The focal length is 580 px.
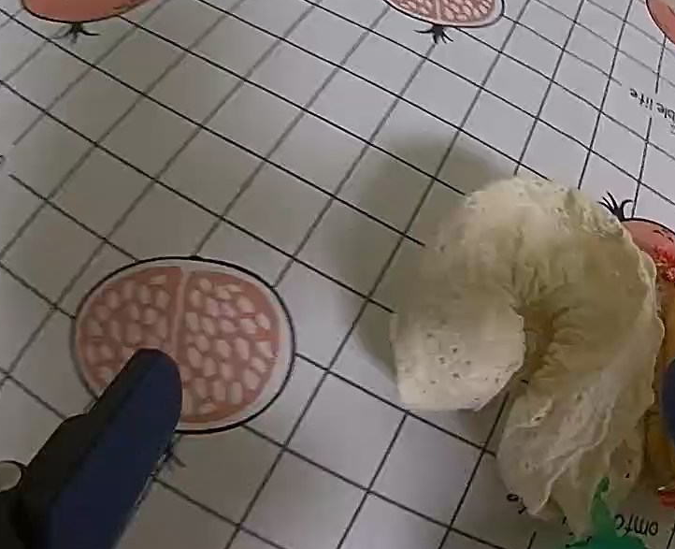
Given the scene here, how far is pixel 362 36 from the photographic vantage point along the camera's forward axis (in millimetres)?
244

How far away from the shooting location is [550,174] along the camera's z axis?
232mm

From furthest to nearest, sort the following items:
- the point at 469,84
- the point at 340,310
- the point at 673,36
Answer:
1. the point at 673,36
2. the point at 469,84
3. the point at 340,310

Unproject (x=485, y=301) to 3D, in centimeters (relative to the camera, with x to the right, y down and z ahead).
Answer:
(4.0, 0.8, 15.2)

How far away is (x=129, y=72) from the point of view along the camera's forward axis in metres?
0.216

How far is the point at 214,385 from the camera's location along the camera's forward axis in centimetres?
17.8

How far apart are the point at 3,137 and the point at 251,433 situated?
147mm

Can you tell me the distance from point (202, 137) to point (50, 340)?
0.094m

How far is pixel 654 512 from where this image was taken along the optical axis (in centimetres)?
17.9

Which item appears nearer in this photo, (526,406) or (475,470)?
(526,406)

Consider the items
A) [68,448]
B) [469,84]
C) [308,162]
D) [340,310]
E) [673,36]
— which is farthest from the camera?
[673,36]

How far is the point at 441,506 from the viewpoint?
0.173 m

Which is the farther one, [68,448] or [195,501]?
[195,501]

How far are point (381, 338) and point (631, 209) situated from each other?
132mm

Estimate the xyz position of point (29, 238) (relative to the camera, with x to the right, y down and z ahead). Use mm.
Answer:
(-110, -9, 183)

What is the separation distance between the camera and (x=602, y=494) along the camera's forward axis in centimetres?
16.0

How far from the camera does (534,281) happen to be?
16.7cm

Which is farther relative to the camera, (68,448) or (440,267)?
(440,267)

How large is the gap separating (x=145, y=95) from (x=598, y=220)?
175mm

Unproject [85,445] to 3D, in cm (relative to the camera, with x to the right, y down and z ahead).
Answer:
(-3.9, 2.7, 8.1)

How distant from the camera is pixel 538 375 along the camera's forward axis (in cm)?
15.7

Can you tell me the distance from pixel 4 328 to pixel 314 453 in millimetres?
110

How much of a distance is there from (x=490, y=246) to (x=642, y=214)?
0.122m
